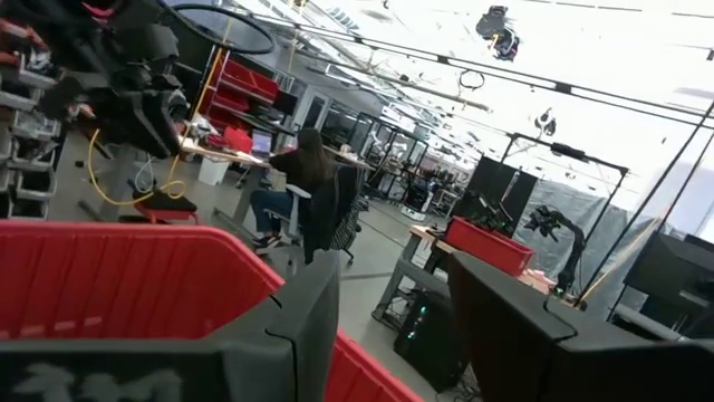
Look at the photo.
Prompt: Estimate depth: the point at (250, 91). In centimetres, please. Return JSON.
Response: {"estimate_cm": 472}

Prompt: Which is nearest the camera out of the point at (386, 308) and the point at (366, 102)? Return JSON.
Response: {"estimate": "point at (386, 308)"}

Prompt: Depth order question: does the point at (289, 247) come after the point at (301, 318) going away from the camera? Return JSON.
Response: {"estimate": true}

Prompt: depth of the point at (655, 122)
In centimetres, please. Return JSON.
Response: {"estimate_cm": 296}

